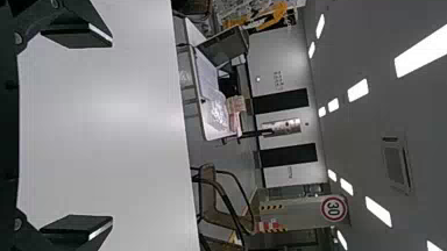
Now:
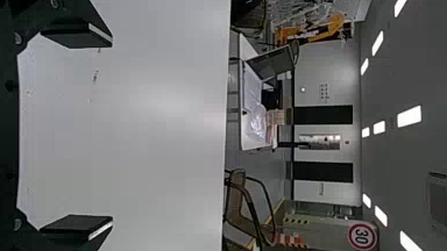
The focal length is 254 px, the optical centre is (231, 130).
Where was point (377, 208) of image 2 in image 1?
[342, 180]
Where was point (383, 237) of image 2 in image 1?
[351, 205]
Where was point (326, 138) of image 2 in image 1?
[287, 123]
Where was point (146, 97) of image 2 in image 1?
[68, 70]
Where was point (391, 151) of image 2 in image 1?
[347, 125]
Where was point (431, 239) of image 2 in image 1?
[392, 199]
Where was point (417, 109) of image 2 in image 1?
[363, 82]
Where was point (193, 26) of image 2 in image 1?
out of view
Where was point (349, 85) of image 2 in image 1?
[301, 69]
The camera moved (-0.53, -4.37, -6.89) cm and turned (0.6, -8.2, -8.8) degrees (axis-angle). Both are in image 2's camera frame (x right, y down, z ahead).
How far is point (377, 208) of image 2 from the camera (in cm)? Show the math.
Same point in image 1: (342, 180)
Lens distortion: small
Corrected for the turn = (342, 180) rotated by (-0.6, 8.2, 8.8) degrees = (378, 207)
Shift in x = 378 - 377 = 1 px, too small to triangulate
Estimated depth ~ 682.7 cm
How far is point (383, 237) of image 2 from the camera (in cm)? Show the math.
Same point in image 1: (351, 205)
Lens distortion: small
Corrected for the turn = (351, 205) rotated by (-0.6, 8.2, 8.8) degrees = (385, 236)
Shift in x = 385 - 383 = 2 px, too small to triangulate
Estimated depth ~ 631.1 cm
